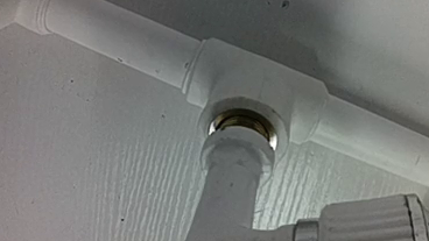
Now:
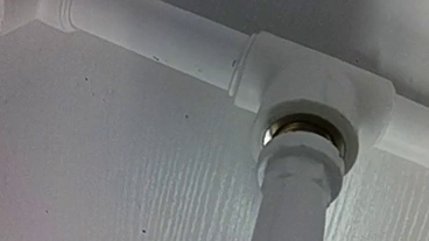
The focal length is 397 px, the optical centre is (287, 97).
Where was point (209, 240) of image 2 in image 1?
[182, 228]
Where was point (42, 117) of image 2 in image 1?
[29, 115]
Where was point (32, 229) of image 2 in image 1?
[17, 221]
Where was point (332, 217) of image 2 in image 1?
[291, 207]
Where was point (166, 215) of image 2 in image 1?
[143, 206]
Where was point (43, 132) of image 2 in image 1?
[30, 129]
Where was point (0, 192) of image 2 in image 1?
out of view
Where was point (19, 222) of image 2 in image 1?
[4, 214]
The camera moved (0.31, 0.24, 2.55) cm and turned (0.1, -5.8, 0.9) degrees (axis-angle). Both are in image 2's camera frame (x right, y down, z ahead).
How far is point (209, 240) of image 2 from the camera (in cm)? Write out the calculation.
Match in image 1: (182, 228)
Lens distortion: too large to triangulate
Depth by eye ~ 19.4 cm
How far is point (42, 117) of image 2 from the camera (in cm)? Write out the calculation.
Match in image 1: (29, 115)
Lens distortion: too large to triangulate
Depth by eye ~ 18.6 cm
